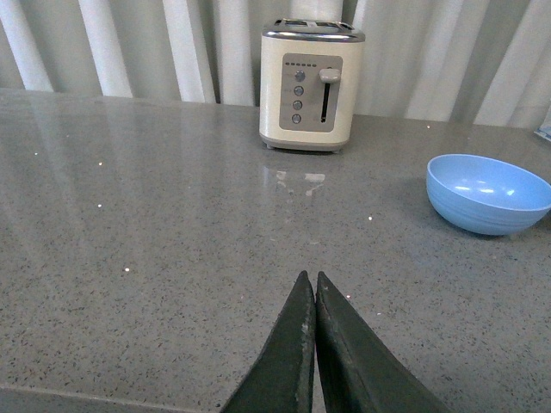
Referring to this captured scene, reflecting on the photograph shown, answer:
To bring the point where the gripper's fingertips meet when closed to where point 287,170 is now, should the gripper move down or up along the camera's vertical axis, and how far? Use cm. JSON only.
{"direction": "up", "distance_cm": 8.4}

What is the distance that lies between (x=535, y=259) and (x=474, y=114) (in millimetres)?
516

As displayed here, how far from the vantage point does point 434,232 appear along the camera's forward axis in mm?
399

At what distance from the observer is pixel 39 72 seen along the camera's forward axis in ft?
2.770

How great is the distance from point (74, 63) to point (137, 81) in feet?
0.528

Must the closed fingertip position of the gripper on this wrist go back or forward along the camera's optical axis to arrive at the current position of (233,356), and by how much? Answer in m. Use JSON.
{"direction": "forward", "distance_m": 0.152}

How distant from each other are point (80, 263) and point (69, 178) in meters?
0.207

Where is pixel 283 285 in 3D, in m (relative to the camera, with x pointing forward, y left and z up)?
(0.318, -0.008, -0.068)

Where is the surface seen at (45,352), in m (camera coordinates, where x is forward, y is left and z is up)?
(0.251, 0.169, -0.104)

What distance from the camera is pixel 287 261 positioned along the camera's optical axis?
347 millimetres

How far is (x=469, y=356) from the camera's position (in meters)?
0.259

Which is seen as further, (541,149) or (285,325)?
(541,149)

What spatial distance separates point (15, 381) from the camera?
0.232 m

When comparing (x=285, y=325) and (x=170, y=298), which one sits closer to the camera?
(x=285, y=325)

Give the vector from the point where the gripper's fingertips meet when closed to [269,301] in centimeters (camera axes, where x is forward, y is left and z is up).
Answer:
(19.9, 1.3, -5.7)

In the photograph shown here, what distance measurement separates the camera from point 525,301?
1.016 feet

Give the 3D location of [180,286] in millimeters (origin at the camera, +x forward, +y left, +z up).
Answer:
(312, 86, -68)

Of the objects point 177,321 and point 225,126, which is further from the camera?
point 225,126

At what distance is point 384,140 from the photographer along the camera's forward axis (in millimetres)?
661

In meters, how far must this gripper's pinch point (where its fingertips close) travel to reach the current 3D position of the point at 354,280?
0.239

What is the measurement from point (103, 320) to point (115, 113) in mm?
600

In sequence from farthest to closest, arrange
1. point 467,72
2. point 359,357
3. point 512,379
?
point 467,72 → point 512,379 → point 359,357

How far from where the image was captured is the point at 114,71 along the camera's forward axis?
813 millimetres

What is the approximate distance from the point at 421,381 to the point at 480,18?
2.305 feet

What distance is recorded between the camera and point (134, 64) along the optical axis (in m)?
0.806

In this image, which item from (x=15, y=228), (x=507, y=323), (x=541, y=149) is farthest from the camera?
(x=541, y=149)

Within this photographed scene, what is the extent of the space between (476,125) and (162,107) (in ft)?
2.351
